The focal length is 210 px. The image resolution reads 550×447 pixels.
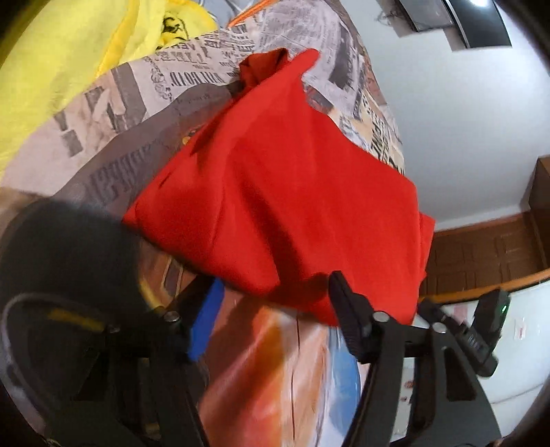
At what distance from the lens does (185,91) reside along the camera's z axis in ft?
0.38

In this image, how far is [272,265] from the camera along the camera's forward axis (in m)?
0.12

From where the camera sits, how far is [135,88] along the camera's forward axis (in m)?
0.08

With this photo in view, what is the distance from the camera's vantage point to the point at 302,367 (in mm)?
120

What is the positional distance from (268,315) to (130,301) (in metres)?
0.08

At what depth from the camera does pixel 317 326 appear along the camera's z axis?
0.14 metres

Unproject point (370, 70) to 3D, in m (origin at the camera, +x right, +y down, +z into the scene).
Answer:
(0.280, -0.447, 0.458)

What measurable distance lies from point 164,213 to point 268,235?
56 mm

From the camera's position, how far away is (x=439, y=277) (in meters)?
1.49

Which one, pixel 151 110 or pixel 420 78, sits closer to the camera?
pixel 151 110

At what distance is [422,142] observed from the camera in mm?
1209

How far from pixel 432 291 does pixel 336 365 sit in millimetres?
2002

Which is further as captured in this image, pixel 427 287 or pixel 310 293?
pixel 427 287

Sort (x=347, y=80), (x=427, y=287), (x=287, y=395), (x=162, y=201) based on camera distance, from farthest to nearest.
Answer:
1. (x=427, y=287)
2. (x=347, y=80)
3. (x=287, y=395)
4. (x=162, y=201)

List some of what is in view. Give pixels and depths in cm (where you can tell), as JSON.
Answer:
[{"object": "printed bedspread", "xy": [138, 103], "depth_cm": 8.5}, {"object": "yellow cloth", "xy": [69, 55]}, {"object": "red garment", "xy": [289, 193]}]

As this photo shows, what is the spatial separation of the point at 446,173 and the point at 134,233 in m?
2.00

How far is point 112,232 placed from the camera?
6.8 cm

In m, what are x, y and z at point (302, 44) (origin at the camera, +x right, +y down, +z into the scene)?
(0.044, -0.293, 0.256)
